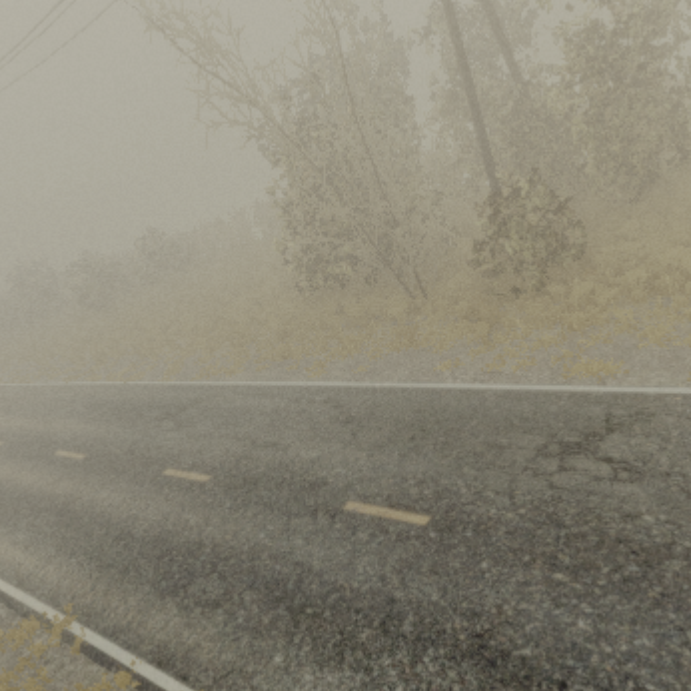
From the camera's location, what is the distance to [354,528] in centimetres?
980

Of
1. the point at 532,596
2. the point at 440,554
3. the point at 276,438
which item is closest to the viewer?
the point at 532,596

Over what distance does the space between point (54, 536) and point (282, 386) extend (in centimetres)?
608

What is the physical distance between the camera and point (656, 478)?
794 cm

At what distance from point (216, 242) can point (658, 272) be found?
29560mm

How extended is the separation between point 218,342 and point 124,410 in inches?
158

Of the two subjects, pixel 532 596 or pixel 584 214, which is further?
pixel 584 214

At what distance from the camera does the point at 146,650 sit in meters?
9.59

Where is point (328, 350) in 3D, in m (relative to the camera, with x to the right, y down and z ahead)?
(-0.40, 0.22, 17.72)

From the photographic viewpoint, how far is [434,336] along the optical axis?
612 inches

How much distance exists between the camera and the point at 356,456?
1170cm

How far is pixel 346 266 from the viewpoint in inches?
742

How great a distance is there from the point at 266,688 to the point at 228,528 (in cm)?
389

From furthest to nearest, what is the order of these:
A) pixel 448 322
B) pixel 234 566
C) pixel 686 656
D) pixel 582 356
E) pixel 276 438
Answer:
1. pixel 448 322
2. pixel 276 438
3. pixel 582 356
4. pixel 234 566
5. pixel 686 656

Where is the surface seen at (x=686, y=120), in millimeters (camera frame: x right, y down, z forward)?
(8634, -5595, 16167)

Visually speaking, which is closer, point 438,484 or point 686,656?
point 686,656

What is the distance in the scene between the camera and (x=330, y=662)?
770 centimetres

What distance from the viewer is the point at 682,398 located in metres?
9.28

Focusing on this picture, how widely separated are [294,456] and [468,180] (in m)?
14.2

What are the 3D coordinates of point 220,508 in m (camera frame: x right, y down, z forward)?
(-2.33, 3.14, 12.15)

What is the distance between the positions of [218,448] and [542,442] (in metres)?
7.68

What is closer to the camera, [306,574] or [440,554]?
[440,554]

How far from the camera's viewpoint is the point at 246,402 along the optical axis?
53.6 ft
